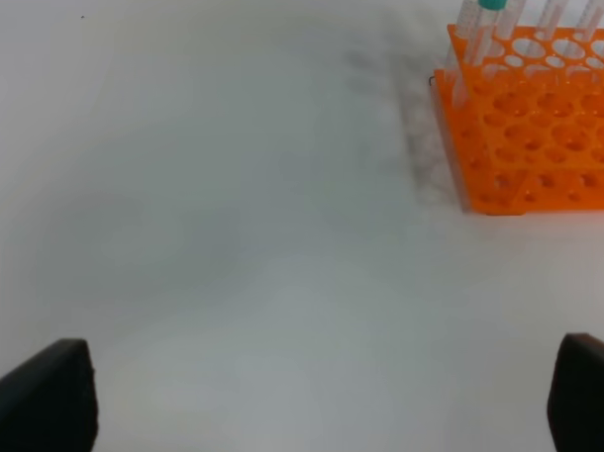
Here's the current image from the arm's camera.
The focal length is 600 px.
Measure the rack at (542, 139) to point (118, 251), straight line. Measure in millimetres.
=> Around 300 millimetres.
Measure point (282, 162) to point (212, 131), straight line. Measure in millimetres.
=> Around 64 millimetres.
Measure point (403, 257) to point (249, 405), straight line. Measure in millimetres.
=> Around 146 millimetres.
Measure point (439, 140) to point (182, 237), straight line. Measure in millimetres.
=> Around 222 millimetres.
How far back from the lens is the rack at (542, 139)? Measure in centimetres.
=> Around 42.2 centimetres.
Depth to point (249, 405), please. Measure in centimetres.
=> Around 33.9 centimetres.
